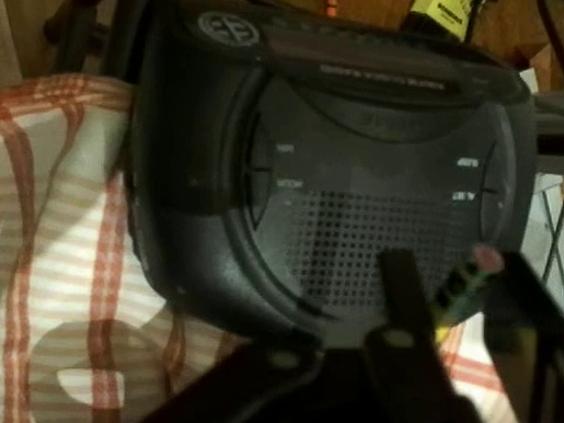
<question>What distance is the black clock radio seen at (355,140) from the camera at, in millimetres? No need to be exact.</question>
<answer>236</answer>
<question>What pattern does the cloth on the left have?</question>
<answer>It has a plaid pattern of reddish-orange stripes on a pale background.</answer>
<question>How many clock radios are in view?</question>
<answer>Just one.</answer>
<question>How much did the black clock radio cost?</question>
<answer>I can't tell the radio's price from a photo.</answer>
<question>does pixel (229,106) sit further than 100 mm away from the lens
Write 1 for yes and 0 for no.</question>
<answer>1</answer>
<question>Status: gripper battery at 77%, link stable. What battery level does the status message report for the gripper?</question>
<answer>The gripper battery is reported at 77%.</answer>
